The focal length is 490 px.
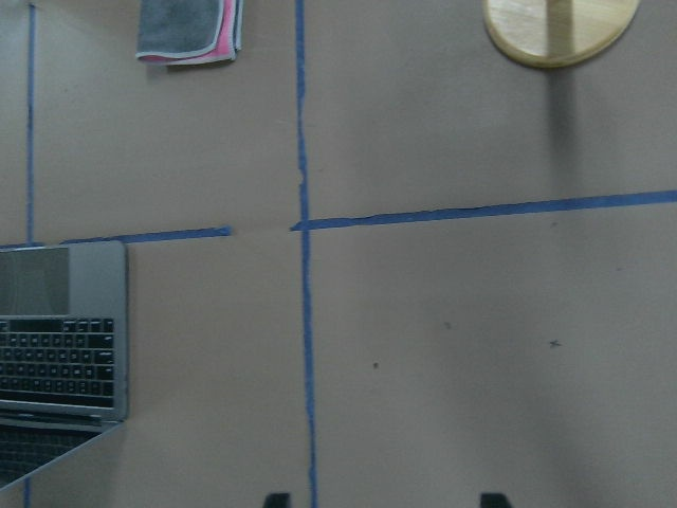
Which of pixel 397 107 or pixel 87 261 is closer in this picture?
pixel 397 107

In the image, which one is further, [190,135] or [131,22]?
[131,22]

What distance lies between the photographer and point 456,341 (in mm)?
461

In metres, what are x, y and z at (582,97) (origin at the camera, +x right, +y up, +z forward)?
(0.219, 0.139, 0.441)

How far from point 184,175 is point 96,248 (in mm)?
146

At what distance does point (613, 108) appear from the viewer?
432mm

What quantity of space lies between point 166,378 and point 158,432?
0.06 m

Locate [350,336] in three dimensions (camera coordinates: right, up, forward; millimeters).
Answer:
(11, -85, 495)

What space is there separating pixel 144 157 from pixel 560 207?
0.47 metres

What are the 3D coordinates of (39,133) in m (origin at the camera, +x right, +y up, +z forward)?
(-0.403, 0.159, 0.656)

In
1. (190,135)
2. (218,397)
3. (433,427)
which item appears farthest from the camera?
(190,135)

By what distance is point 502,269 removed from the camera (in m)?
0.45

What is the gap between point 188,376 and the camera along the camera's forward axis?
1.816 ft

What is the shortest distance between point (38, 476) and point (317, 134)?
21.70 inches

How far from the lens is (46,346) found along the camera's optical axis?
0.61 metres

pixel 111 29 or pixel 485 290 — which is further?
pixel 111 29

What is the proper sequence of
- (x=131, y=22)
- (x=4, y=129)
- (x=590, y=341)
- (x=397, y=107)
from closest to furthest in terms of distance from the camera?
(x=590, y=341) → (x=397, y=107) → (x=131, y=22) → (x=4, y=129)

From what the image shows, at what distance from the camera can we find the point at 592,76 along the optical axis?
0.44m

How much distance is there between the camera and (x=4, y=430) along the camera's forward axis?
586 mm

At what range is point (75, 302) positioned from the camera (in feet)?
1.98

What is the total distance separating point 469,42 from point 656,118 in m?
0.18

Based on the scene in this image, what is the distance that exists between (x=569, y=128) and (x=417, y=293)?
20.5 cm

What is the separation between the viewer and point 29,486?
619mm
